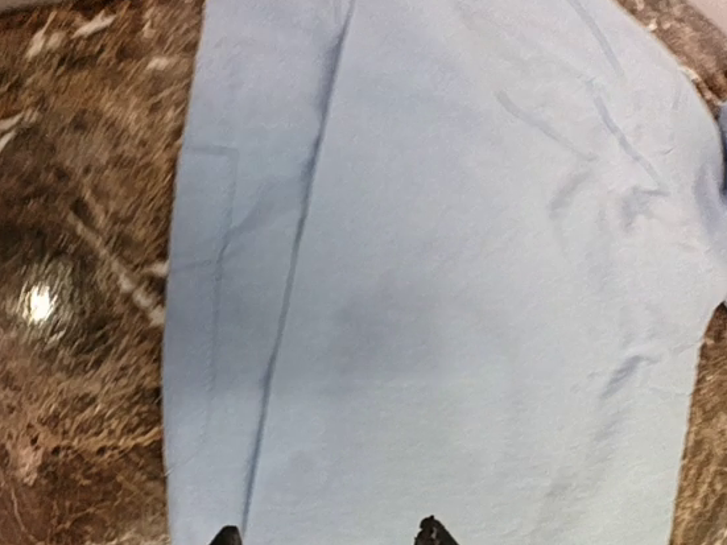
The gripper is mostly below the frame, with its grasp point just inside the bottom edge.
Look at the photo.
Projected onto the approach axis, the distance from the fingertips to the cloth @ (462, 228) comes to 5 inches.
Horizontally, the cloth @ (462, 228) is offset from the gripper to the right.
